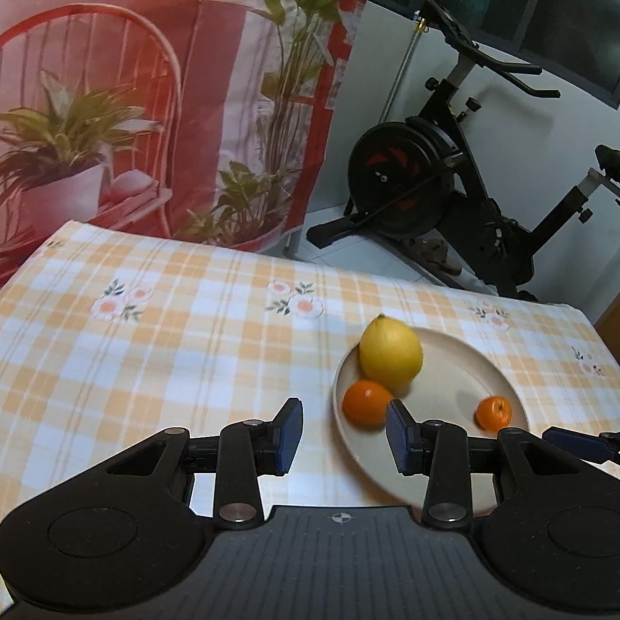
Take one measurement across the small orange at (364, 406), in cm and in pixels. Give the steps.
Physical span ~ 3.7 cm
Opposite edges: (358, 424), (373, 381)
Apparent span = sqrt((373 - 358)**2 + (424 - 381)**2) = 46 px
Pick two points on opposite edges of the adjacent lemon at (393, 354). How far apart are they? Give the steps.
Physical span ~ 6.0 cm
Opposite edges: (361, 336), (420, 369)
Apparent span = sqrt((420 - 361)**2 + (369 - 336)**2) = 68 px
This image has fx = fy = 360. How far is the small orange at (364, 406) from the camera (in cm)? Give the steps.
Distance from the camera = focal length * physical span / apparent span = 360 * 3.7 / 46 = 29.0 cm
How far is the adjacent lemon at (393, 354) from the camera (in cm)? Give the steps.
Distance from the camera = focal length * physical span / apparent span = 360 * 6.0 / 68 = 31.8 cm
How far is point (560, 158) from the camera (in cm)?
106.3
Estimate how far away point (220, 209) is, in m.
0.717
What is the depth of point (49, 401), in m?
0.216
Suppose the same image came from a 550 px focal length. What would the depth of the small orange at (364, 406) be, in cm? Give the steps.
Distance from the camera = focal length * physical span / apparent span = 550 * 3.7 / 46 = 44.2 cm
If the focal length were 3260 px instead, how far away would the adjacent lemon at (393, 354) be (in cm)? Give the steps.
Distance from the camera = focal length * physical span / apparent span = 3260 * 6.0 / 68 = 287.6 cm
